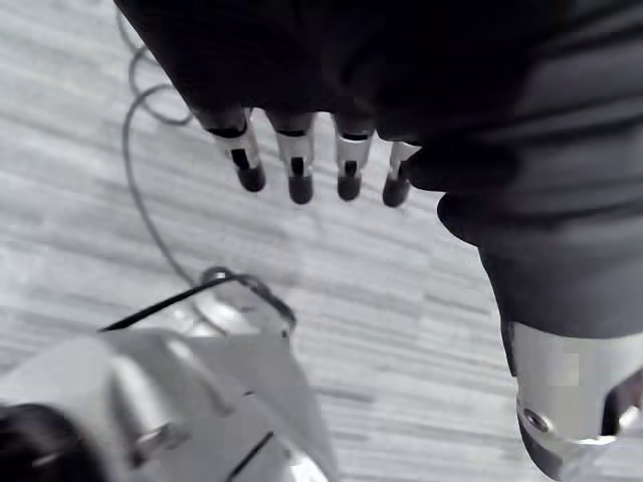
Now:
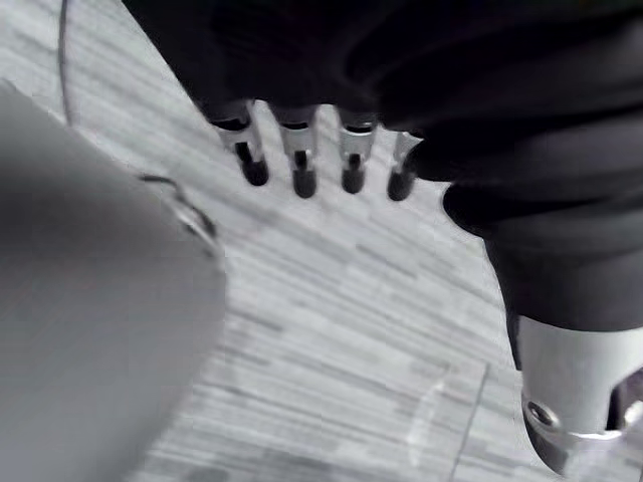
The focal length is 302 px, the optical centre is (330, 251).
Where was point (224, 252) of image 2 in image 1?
[303, 335]
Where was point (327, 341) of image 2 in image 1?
[418, 402]
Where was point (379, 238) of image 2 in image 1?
[444, 283]
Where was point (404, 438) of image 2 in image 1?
out of view
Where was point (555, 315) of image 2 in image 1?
on the gripper
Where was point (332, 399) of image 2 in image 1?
[436, 461]
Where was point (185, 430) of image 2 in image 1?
out of view
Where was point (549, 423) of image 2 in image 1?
on the gripper
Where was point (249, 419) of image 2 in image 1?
out of view
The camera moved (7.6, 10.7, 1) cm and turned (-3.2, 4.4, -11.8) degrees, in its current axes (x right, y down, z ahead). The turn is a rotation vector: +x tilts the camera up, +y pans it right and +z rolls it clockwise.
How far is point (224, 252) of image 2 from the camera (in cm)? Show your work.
In image 1: (303, 335)
Lens distortion: small
Corrected for the turn = (303, 335) rotated by (3.2, -4.4, 11.8) degrees = (265, 308)
Shift in y = 308 - 252 = 56 px
Pixels from centre = 308 - 251 = 57 px
Depth = (focal length * move down - pixels from centre * move ahead) / shift = (302 * 10.7 - 57 * 1) / 56 = (3231.4 - 57) / 56 = 3174.4 / 56 = 56.7 cm
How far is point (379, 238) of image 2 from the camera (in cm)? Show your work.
In image 1: (444, 283)
Lens distortion: small
Corrected for the turn = (444, 283) rotated by (3.2, -4.4, 11.8) degrees = (411, 285)
Shift in y = 285 - 238 = 47 px
Pixels from centre = 285 - 251 = 34 px
Depth = (focal length * move down - pixels from centre * move ahead) / shift = (302 * 10.7 - 34 * 1) / 47 = (3231.4 - 34) / 47 = 3197.4 / 47 = 68.0 cm
